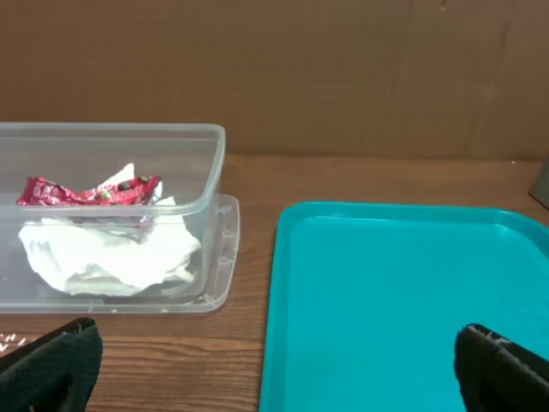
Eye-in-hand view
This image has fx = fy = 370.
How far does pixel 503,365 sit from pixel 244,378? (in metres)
0.224 metres

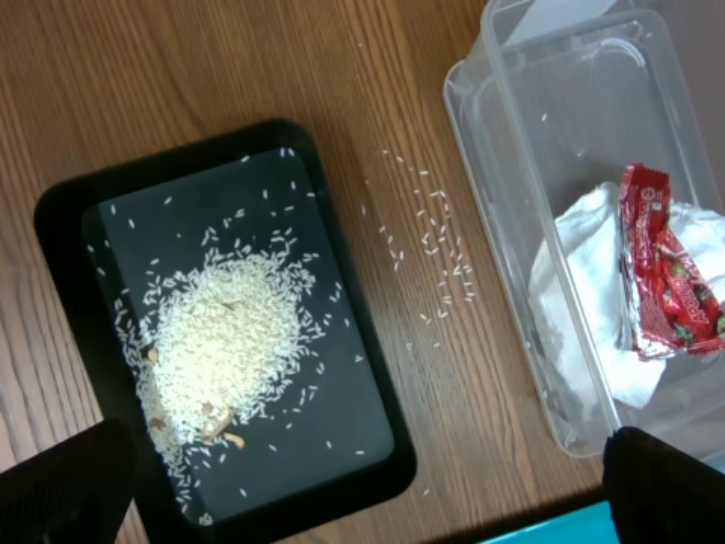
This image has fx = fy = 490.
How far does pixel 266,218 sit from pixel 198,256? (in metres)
0.056 metres

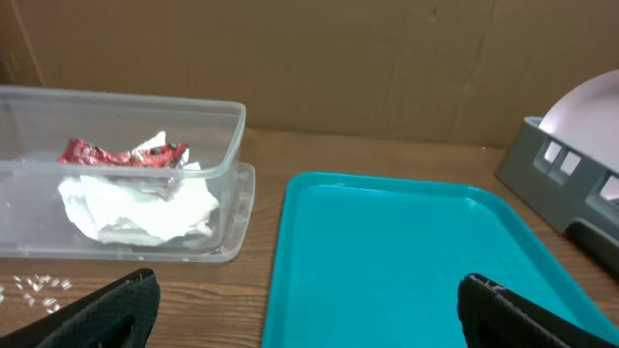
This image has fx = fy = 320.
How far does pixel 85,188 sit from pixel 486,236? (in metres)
0.442 metres

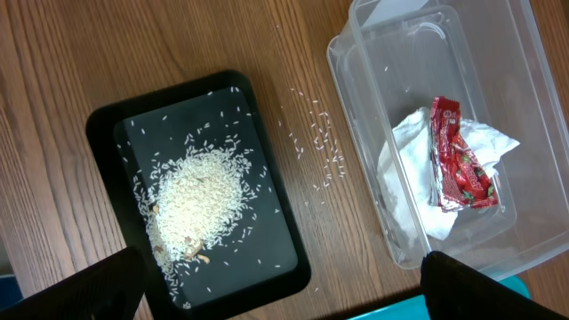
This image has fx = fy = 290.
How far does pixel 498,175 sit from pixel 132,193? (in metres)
0.481 metres

